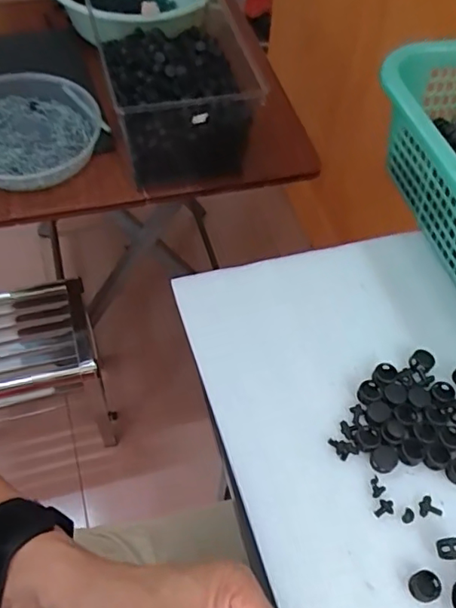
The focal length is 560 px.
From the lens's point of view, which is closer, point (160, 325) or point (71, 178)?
point (71, 178)

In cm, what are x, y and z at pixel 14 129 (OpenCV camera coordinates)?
(-34.0, -27.5, 91.3)

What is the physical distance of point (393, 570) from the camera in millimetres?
333

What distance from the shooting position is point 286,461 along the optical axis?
377 mm

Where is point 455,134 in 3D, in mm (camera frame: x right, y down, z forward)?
(202, -149, 517)

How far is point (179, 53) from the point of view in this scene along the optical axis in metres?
0.94

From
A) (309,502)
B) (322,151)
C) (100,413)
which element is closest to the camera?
(309,502)

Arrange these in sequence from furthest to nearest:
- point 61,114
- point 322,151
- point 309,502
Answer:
point 322,151, point 61,114, point 309,502

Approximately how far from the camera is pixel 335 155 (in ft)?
5.43

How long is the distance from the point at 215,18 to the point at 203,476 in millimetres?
872

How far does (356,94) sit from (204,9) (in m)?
0.61

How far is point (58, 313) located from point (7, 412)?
300mm

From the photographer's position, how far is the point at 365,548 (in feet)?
1.12

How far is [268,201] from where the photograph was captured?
1764mm

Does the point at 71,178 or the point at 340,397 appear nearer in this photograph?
the point at 340,397

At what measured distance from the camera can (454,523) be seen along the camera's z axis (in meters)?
0.35

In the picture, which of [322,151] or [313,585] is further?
[322,151]

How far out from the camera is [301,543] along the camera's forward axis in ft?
1.12

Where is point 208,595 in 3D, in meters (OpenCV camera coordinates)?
(-0.009, 0.141, 0.258)

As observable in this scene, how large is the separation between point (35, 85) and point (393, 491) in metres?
0.88

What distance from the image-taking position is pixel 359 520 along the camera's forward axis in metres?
0.35

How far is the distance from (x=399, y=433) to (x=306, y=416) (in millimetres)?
65

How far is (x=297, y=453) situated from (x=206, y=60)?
2.361 feet
